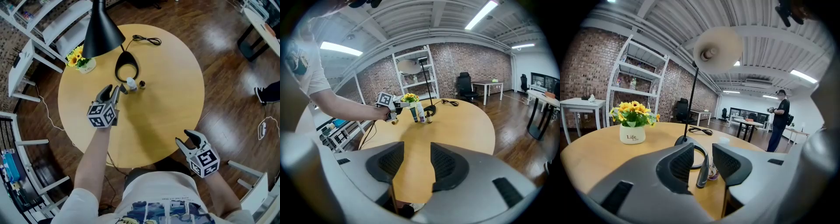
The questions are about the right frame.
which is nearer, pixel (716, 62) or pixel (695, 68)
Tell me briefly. Pixel (716, 62) is closer.
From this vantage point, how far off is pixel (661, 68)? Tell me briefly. Maybe 1.69 m.
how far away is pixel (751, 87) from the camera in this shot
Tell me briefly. Estimated at 3.46 m.
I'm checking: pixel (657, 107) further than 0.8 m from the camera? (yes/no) yes
